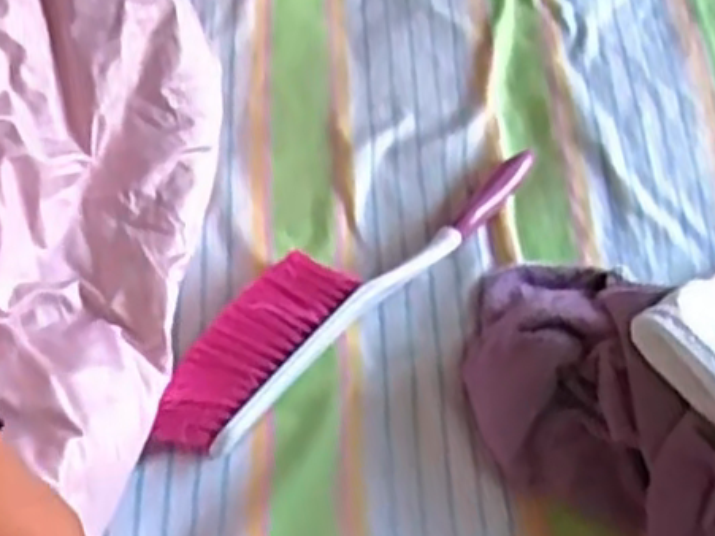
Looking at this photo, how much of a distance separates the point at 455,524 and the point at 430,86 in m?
0.399

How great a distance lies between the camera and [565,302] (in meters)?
0.733

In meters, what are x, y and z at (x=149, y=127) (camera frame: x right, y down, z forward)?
(-0.150, -0.101, 0.708)

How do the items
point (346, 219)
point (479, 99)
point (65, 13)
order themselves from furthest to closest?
1. point (479, 99)
2. point (346, 219)
3. point (65, 13)

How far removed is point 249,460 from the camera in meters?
0.709

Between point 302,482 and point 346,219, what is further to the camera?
point 346,219

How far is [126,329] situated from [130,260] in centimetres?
4.7

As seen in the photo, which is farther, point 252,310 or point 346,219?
point 346,219

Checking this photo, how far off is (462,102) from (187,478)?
41.8 centimetres

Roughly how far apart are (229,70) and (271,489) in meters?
0.383

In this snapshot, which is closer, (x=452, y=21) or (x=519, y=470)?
(x=519, y=470)

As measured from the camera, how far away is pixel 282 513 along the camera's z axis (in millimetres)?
703

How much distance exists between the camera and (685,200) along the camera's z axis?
2.892 feet

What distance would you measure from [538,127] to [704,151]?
0.143 meters

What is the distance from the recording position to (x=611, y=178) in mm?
885

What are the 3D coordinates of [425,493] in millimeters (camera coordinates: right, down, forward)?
(46, 157, 709)

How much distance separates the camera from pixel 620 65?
37.27 inches

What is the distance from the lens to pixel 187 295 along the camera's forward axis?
767mm

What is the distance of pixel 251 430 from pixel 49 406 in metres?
0.172

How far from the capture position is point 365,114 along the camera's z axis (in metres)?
0.878

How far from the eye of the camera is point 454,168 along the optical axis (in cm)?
86.7

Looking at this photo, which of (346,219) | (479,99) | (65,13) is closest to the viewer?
(65,13)

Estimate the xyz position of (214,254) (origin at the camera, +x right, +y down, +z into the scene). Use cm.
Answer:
(-11.3, -1.1, 78.4)
